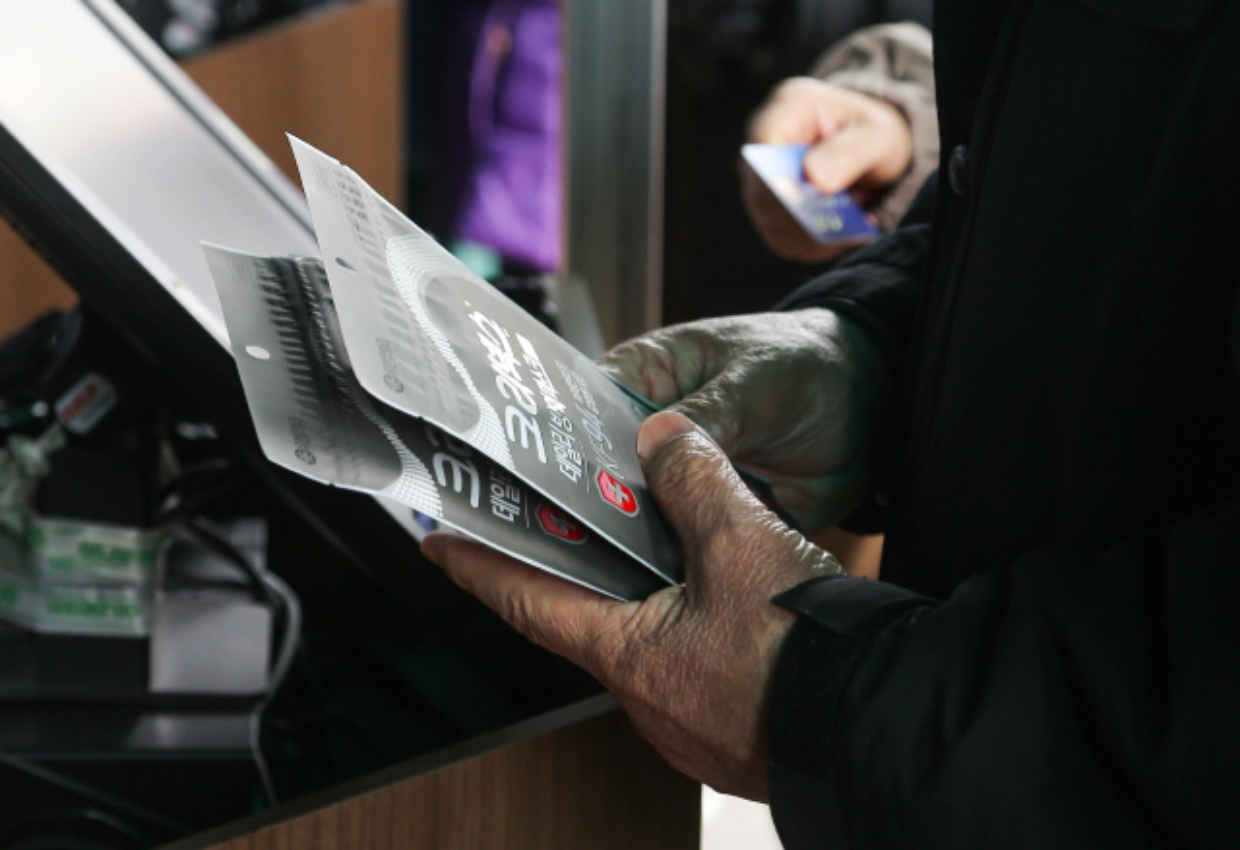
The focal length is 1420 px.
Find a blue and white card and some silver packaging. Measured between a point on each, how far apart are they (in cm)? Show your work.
Blue and white card: at (808, 196), depth ≈ 79.9 cm
Silver packaging: at (378, 432), depth ≈ 42.8 cm
Gap across the image ≈ 22.2 cm
Depth gap = 79.9 - 42.8 = 37.1 cm
Straight-line distance = √(gap across the image² + depth gap²) = √(22.2² + 37.1²) = 43.2 cm
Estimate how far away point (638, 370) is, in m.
0.597
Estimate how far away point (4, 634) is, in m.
0.599
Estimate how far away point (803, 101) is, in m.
0.895
